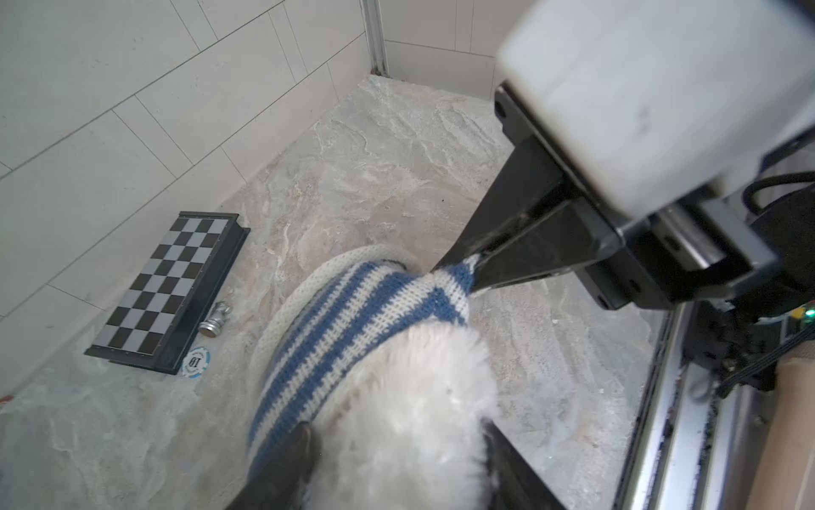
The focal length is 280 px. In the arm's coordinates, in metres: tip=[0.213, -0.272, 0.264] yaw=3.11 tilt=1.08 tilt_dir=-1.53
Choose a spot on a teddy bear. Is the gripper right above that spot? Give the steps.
Teddy bear: pixel (410, 419)
Spot straight below the gripper: (391, 436)
Error right in the picture: about 0.008 m
Error up in the picture: about 0.002 m
Picture right, in the arm's axes = (cos(yaw), sin(yaw)) = (cos(3.11), sin(3.11)) = (-1.000, 0.032)
Picture up, in the arm's axes = (-sin(yaw), cos(yaw)) = (-0.032, -1.000)
Move = error right * picture right + error up * picture up = 0.008 * (-1.000, 0.032) + 0.002 * (-0.032, -1.000) = (-0.008, -0.002) m
New position = tip + move = (0.213, -0.272) + (-0.008, -0.002) = (0.205, -0.274) m
Distance to move = sqrt((-0.008)^2 + (-0.002)^2) = 0.008 m
Lined up (within 0.02 m)? 0.008 < 0.02, so yes
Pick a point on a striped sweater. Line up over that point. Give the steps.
Striped sweater: pixel (353, 318)
Spot straight below the gripper: (391, 436)
Error right in the picture: about -0.012 m
Error up in the picture: about 0.035 m
Picture right, in the arm's axes = (cos(yaw), sin(yaw)) = (cos(3.11), sin(3.11)) = (-1.000, 0.032)
Picture up, in the arm's axes = (-sin(yaw), cos(yaw)) = (-0.032, -1.000)
Move = error right * picture right + error up * picture up = -0.012 * (-1.000, 0.032) + 0.035 * (-0.032, -1.000) = (0.011, -0.035) m
New position = tip + move = (0.213, -0.272) + (0.011, -0.035) = (0.224, -0.307) m
Distance to move = sqrt(0.011^2 + (-0.035)^2) = 0.037 m
Lined up before moving (within 0.02 m)? 0.037 >= 0.02, so no
